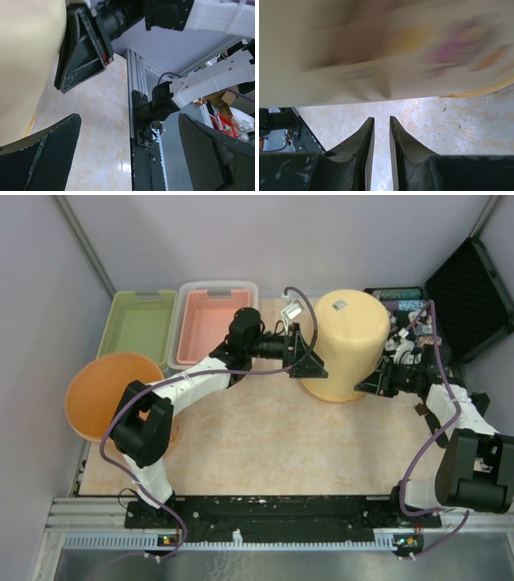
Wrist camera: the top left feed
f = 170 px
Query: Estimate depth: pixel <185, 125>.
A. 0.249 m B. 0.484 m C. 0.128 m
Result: C. 0.128 m
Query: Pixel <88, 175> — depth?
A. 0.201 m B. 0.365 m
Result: B. 0.365 m
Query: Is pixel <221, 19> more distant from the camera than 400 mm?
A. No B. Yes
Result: A. No
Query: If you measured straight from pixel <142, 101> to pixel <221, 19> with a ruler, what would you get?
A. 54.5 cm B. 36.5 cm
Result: B. 36.5 cm
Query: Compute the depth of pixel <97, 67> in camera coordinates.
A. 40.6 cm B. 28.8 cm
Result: B. 28.8 cm
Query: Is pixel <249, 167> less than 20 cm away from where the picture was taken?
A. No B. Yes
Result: B. Yes
